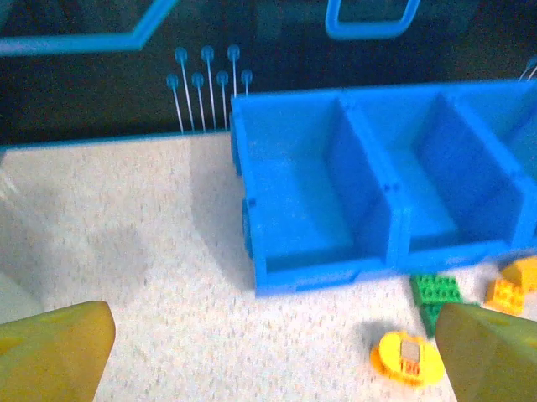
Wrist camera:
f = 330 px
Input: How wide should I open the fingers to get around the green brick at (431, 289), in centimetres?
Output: 3.1 cm
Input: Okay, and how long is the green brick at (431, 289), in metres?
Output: 0.052 m
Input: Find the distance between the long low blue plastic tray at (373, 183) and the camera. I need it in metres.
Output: 0.359 m
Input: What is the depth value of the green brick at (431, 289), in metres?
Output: 0.375 m
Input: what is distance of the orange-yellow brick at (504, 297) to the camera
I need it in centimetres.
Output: 37.1 cm
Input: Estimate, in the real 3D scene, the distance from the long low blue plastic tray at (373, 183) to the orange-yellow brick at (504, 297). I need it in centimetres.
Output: 20.3 cm
